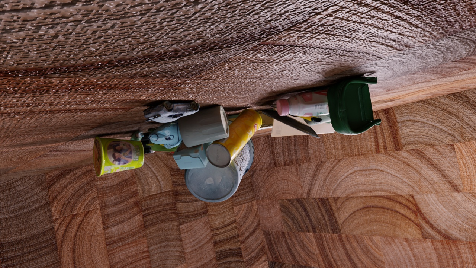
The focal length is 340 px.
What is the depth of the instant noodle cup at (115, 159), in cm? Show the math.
Edge pixels: (93, 155), (144, 155)
Physical size ≈ 14.7 cm
Size in the image = 144 - 93 = 51 px
Distance from the camera = focal length * physical size / size in the image = 340 * 14.7 / 51 = 98.0 cm
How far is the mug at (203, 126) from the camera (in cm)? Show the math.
Edge pixels: (179, 132), (227, 120)
Physical size ≈ 12.0 cm
Size in the image = sqrt((227 - 179)^2 + (132 - 120)^2) = 49 px
Distance from the camera = focal length * physical size / size in the image = 340 * 12.0 / 49 = 83.3 cm
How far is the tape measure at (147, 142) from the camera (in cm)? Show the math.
Edge pixels: (143, 133), (149, 153)
Physical size ≈ 7.0 cm
Size in the image = sqrt((149 - 143)^2 + (153 - 133)^2) = 21 px
Distance from the camera = focal length * physical size / size in the image = 340 * 7.0 / 21 = 113.3 cm
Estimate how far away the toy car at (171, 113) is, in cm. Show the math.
Edge pixels: (146, 120), (196, 101)
Physical size ≈ 10.4 cm
Size in the image = sqrt((196 - 146)^2 + (120 - 101)^2) = 53 px
Distance from the camera = focal length * physical size / size in the image = 340 * 10.4 / 53 = 66.7 cm
